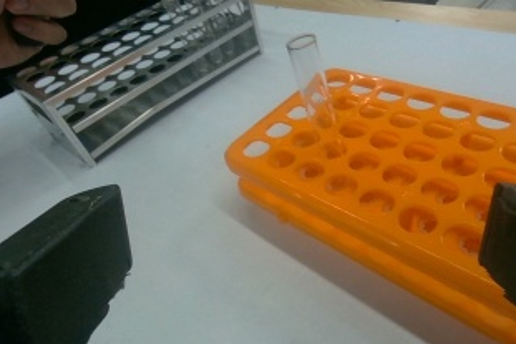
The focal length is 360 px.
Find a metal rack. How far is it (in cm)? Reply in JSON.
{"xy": [116, 77], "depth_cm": 34.6}
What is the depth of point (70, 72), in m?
0.325
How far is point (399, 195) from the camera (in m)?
0.183
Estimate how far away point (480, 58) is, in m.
0.342
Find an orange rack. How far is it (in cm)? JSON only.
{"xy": [382, 183], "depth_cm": 19.1}
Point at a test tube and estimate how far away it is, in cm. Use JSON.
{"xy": [301, 45], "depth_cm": 17.3}
